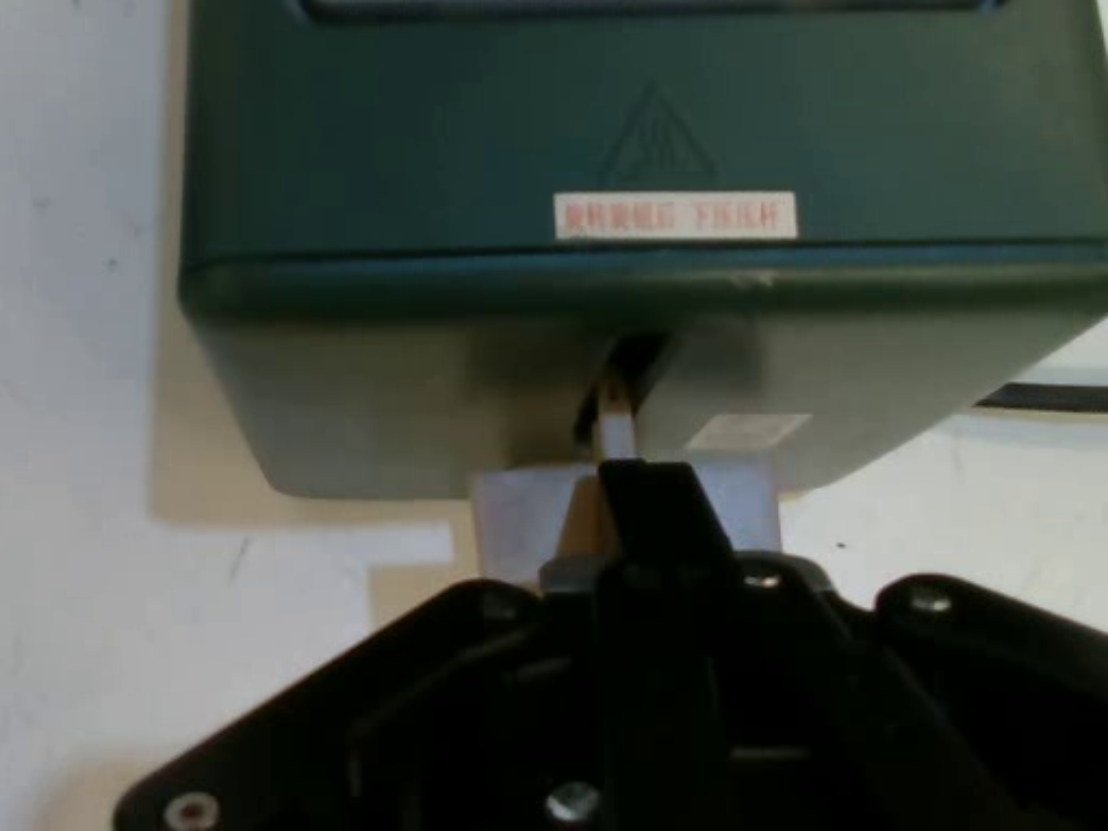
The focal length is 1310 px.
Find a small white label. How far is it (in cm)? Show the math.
Position in the image: (662, 213)
Opposite edges: (556, 218), (796, 218)
Apparent span = 796 - 556 = 240 px
Actual span ~ 3.0 cm
Distance = focal length * actual span / apparent span = 1310 * 3.0 / 240 = 16.4 cm
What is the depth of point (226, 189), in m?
0.172
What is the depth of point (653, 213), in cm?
16.8
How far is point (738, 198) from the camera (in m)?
0.168
